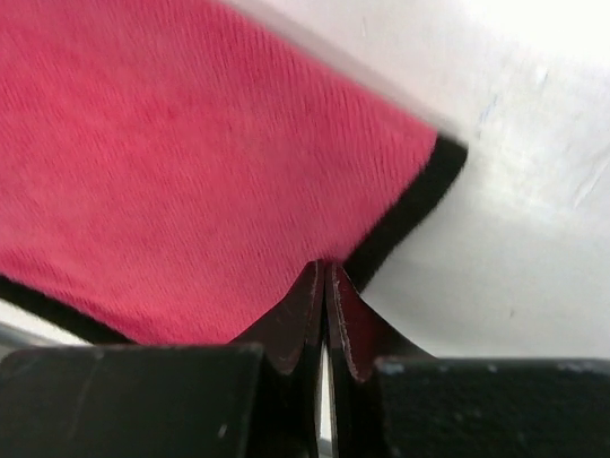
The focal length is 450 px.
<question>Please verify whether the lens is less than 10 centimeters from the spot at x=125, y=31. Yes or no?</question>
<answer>no</answer>
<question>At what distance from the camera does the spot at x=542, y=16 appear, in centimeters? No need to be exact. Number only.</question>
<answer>11</answer>
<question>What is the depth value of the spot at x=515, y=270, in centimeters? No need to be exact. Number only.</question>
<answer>15</answer>
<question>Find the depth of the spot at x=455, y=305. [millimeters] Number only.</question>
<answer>158</answer>
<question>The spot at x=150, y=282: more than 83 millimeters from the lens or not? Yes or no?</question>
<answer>yes</answer>
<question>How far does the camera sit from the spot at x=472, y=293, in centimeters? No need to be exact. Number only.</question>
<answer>15</answer>
